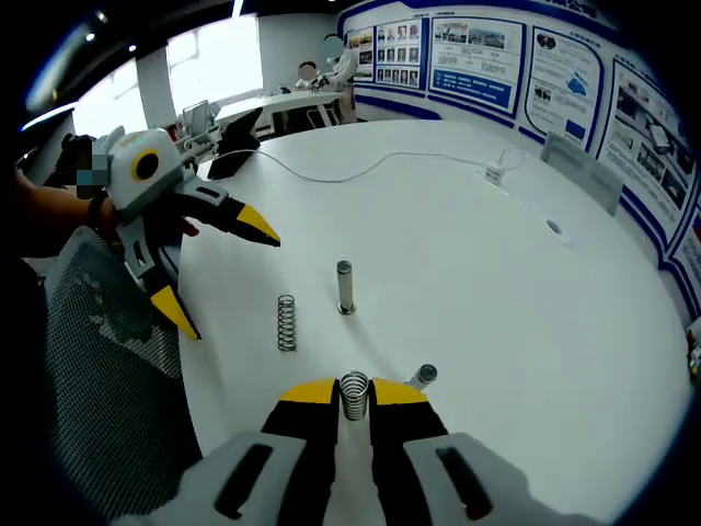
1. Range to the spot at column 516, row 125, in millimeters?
about 1398 millimeters
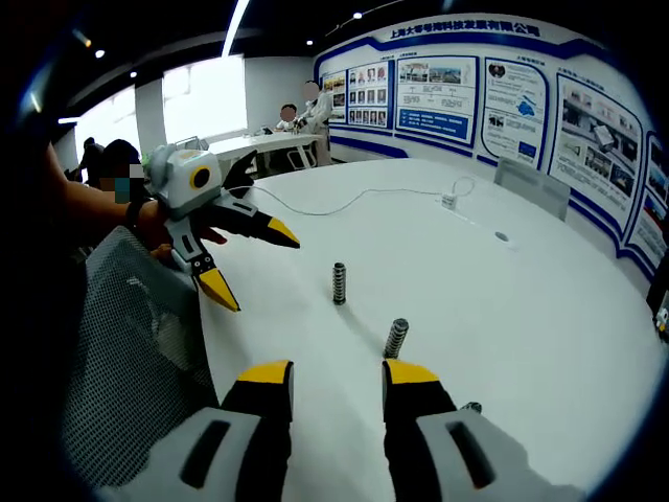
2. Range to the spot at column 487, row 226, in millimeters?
about 455 millimeters
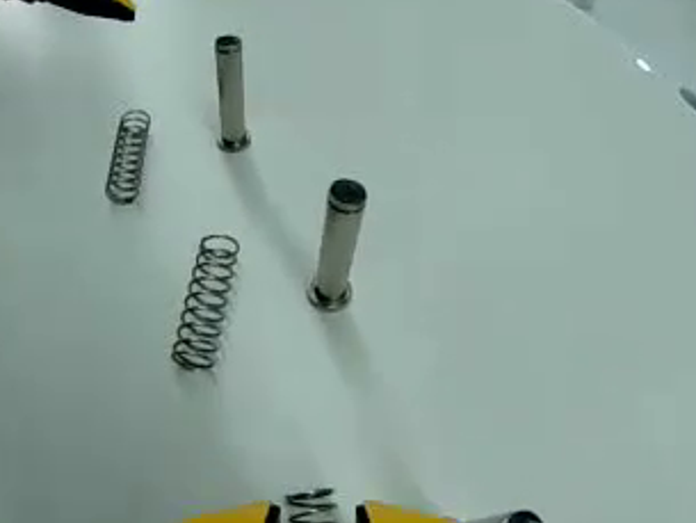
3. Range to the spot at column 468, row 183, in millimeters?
about 234 millimeters
